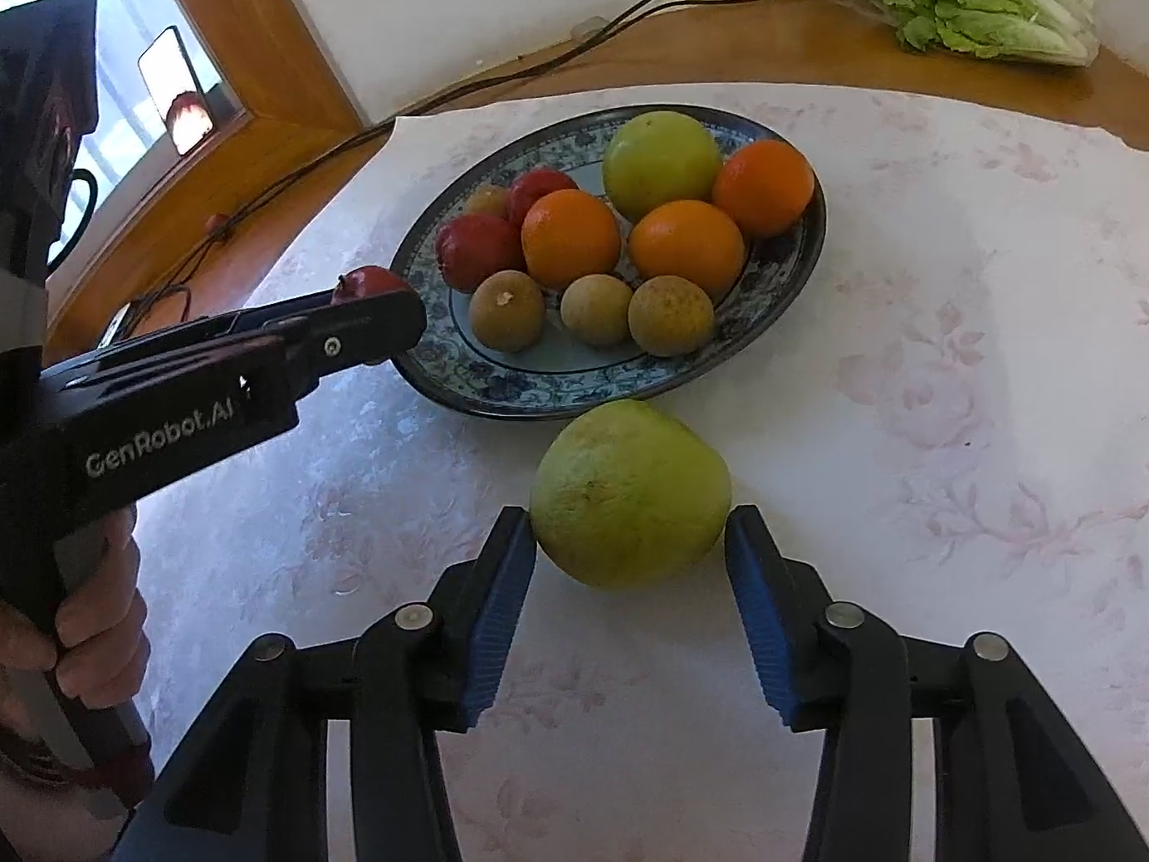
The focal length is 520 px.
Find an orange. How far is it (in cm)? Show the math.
Pixel: (689, 240)
Opposite edges: (635, 226), (744, 262)
Size in the image = √((744 − 635)² + (262 − 226)²) = 115 px
Actual size ≈ 3.6 cm
Distance from the camera = focal length × actual size / size in the image = 520 × 3.6 / 115 = 16.3 cm
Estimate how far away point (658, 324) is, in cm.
14.1
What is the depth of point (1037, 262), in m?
0.147
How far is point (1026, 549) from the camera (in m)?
0.103
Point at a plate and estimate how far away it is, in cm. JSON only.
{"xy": [559, 379], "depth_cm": 16.2}
